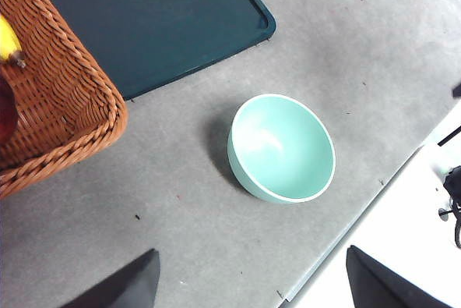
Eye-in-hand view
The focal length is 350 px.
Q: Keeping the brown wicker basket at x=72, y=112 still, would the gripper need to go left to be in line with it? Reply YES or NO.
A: YES.
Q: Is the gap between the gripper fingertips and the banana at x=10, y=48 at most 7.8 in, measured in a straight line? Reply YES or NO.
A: NO.
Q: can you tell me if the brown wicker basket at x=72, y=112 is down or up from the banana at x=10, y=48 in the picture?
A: Down.
